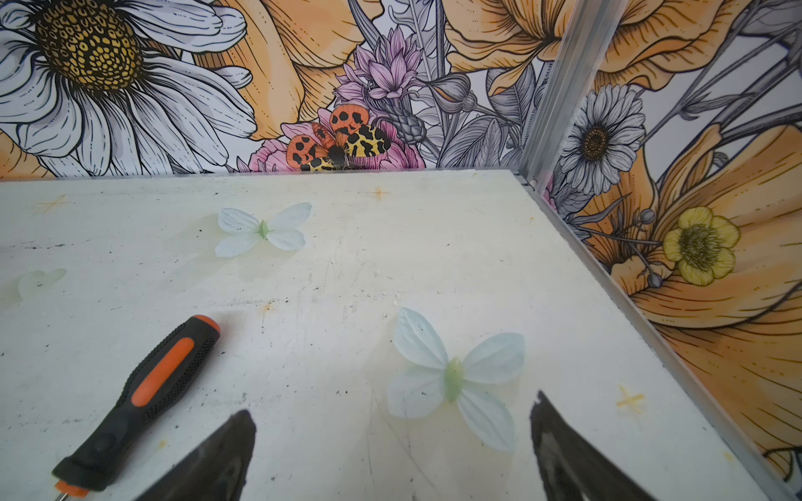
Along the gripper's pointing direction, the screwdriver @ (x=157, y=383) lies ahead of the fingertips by 6 centimetres.
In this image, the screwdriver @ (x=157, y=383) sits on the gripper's left.
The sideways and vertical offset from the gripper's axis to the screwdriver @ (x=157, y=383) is 14 centimetres to the left and 5 centimetres down.
